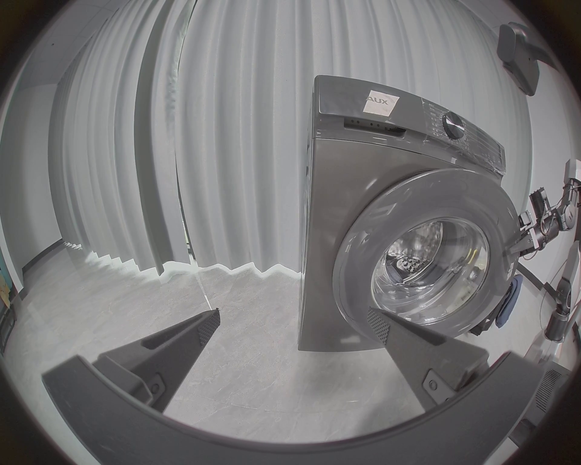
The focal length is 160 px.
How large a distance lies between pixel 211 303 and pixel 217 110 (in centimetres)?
102.6

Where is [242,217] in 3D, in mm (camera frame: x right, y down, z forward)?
(-287, -84, 928)

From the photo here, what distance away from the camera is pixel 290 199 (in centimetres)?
83.5

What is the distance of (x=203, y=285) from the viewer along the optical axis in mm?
871

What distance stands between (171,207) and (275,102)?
85.6cm

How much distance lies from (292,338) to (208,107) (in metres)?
1.209

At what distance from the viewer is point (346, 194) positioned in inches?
11.20

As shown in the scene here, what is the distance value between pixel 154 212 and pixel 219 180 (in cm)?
49.4

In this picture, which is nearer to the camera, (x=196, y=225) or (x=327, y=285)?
(x=327, y=285)

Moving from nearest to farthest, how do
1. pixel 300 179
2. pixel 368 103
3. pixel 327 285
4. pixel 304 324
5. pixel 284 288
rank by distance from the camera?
1. pixel 368 103
2. pixel 327 285
3. pixel 304 324
4. pixel 300 179
5. pixel 284 288

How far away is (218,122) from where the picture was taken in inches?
26.94

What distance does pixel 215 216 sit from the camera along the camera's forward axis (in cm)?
90.0

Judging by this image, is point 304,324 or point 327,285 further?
point 304,324

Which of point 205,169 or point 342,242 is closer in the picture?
point 342,242

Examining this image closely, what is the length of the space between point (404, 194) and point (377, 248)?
12.0 centimetres

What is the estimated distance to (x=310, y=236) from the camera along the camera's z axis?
0.327 metres

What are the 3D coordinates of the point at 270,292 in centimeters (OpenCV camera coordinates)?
(-11.0, 34.5, 85.5)

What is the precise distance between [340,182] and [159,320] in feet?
3.224

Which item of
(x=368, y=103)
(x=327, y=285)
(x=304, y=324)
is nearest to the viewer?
(x=368, y=103)

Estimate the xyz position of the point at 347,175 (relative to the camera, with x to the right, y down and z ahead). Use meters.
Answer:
(0.106, -0.103, 0.269)

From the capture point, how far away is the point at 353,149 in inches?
9.74

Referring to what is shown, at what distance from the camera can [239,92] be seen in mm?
623

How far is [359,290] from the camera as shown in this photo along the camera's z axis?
1.131 ft
